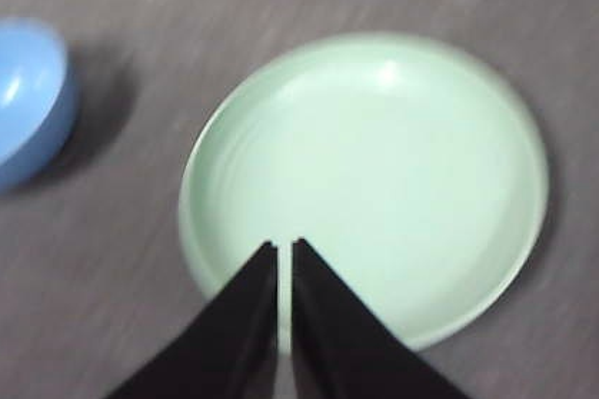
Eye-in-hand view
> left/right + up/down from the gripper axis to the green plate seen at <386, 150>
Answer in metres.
Right 0.063 m and down 0.094 m.
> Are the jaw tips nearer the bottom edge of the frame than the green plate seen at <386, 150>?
Yes.
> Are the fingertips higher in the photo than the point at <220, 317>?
Yes.
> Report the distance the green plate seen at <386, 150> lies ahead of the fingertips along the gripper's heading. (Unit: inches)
9.8 in.
